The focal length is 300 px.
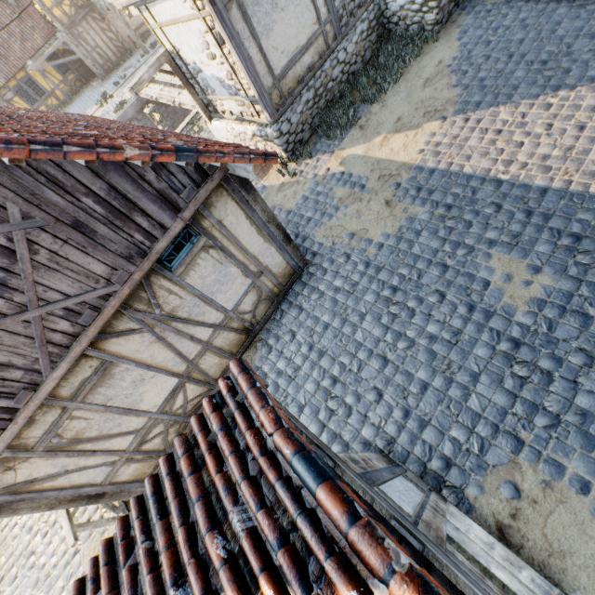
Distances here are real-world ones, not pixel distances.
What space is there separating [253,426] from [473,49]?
392 inches

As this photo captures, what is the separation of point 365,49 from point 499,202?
6604 mm

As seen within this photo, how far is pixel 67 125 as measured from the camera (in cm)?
365

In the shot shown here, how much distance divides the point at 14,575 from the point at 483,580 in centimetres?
939

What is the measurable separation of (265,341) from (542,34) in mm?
9179

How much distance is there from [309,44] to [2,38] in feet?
88.2

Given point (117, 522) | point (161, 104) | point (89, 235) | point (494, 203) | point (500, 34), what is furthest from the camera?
point (161, 104)

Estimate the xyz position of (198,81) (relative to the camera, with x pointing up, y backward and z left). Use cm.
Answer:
(601, -827, 275)

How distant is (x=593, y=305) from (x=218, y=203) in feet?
18.3

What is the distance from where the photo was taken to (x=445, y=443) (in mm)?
4223

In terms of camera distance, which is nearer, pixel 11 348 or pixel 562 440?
pixel 11 348

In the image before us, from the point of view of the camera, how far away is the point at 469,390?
4379mm

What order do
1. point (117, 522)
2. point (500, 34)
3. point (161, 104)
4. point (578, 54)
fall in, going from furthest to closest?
point (161, 104), point (500, 34), point (578, 54), point (117, 522)

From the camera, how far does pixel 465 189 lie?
5.81 m

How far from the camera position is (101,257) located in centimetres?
338

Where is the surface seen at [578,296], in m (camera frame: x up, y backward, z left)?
(0.02, -4.32, -4.08)

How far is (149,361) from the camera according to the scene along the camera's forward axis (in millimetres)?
4723

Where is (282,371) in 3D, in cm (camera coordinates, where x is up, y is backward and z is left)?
(-143, -577, 30)

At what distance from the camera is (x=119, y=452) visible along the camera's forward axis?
501 centimetres

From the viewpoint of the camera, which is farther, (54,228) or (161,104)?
(161,104)

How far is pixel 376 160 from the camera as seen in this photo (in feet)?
23.4

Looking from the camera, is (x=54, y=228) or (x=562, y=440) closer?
(x=54, y=228)

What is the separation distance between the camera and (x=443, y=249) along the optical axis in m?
5.46
